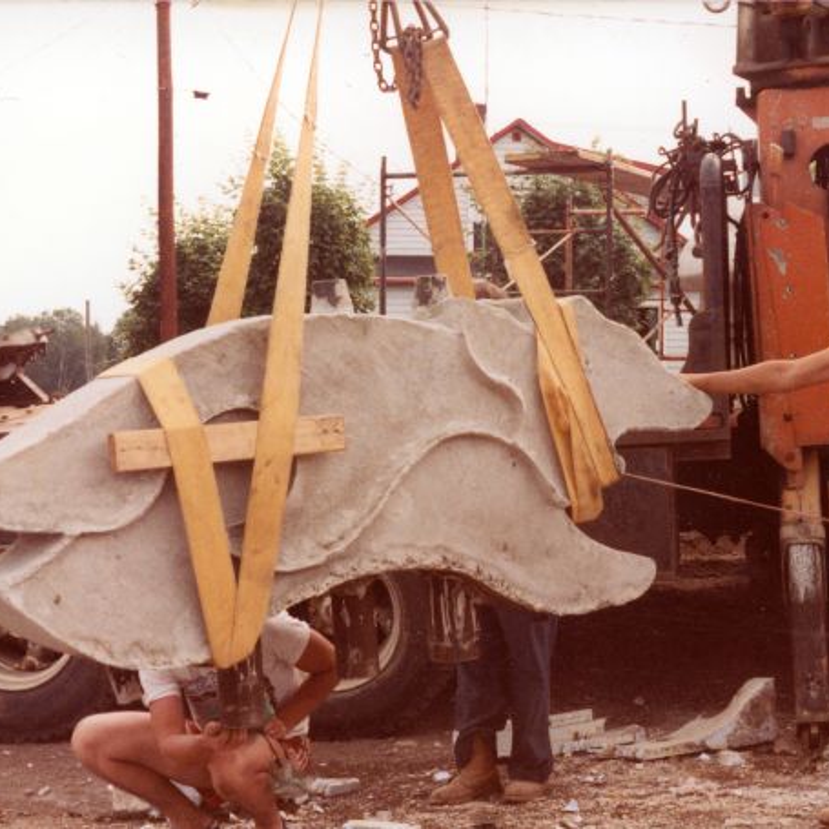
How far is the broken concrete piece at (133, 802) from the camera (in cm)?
591.4
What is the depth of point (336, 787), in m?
6.12
